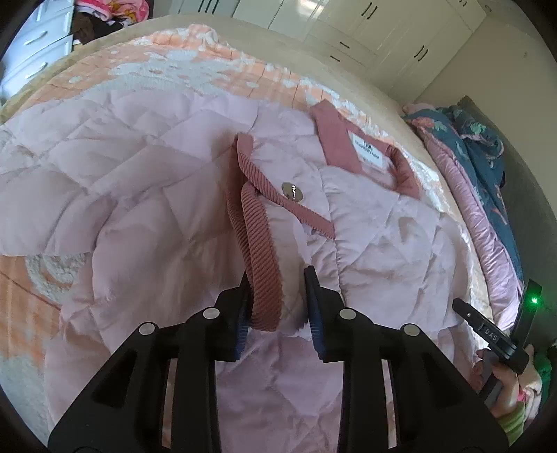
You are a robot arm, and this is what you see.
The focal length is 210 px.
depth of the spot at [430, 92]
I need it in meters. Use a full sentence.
The spot at [430, 92] lies at roughly 1.778 meters from the camera.
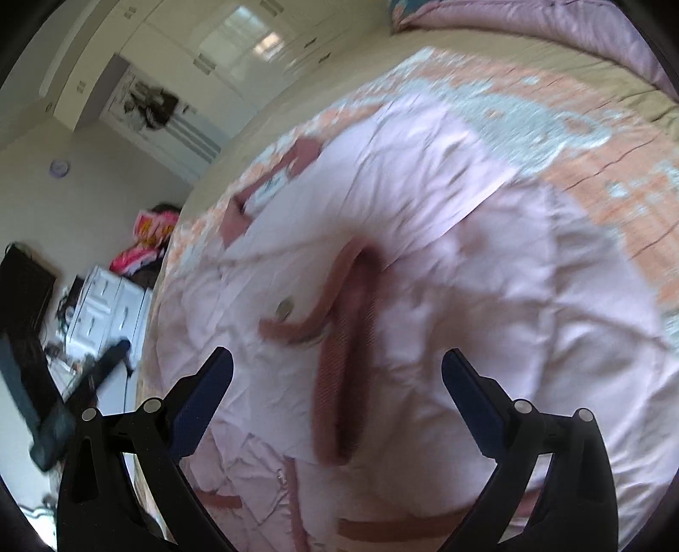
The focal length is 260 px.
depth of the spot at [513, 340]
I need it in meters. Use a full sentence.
The spot at [513, 340] lies at roughly 0.111 meters from the camera.
